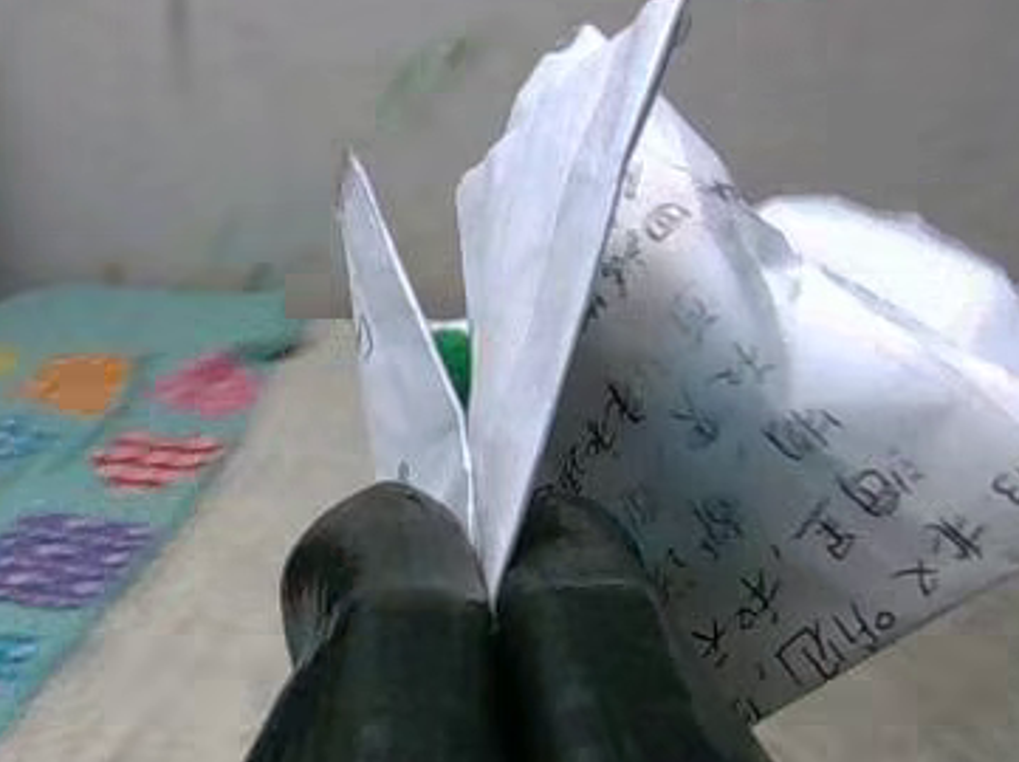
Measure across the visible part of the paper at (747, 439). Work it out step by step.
Real size ≈ 6.1 cm
Endpoints: (511, 118), (894, 639)
Size in pixels = √((894 − 511)² + (639 − 118)²) = 647 px
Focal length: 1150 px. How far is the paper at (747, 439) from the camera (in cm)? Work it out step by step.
Depth = focal length × real size ÷ size in pixels = 1150 × 6.1 ÷ 647 = 10.8 cm
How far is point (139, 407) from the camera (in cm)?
115.1
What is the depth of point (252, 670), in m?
0.780
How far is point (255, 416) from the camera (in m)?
1.130
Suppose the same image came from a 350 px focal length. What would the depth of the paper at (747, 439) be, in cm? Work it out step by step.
Depth = focal length × real size ÷ size in pixels = 350 × 6.1 ÷ 647 = 3.3 cm
